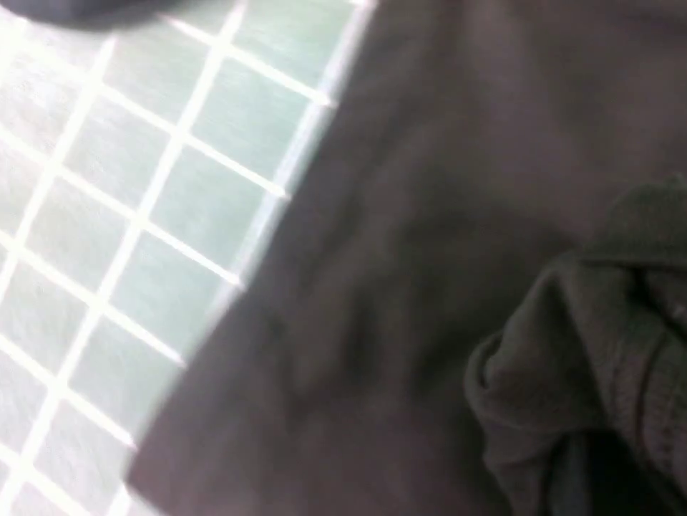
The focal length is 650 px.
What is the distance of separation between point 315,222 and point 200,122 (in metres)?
0.06

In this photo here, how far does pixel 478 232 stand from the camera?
0.21 meters

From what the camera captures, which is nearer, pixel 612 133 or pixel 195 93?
pixel 612 133

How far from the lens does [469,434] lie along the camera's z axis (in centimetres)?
20.8

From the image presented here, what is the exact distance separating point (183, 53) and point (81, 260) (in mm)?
91

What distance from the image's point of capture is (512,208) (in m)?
0.21

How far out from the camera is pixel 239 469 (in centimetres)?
23.7

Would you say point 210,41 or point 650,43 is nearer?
point 650,43

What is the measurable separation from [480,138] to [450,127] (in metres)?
0.01

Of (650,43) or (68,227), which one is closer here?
(650,43)

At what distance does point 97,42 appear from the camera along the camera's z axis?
271 mm

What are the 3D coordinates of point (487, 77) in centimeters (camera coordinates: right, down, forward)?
(4.7, -5.9, 21.3)

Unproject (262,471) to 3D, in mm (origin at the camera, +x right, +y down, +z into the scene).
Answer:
(-29, 76, 234)

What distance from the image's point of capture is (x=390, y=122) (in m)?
0.22

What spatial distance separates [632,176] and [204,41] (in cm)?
16.4

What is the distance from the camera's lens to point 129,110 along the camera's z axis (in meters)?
0.26

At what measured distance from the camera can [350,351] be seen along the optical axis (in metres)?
0.22

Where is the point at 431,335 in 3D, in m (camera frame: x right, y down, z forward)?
(0.029, 0.026, 0.214)

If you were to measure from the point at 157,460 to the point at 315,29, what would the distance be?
0.562ft

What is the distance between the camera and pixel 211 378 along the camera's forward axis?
0.24 m

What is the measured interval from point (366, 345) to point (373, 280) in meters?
0.02
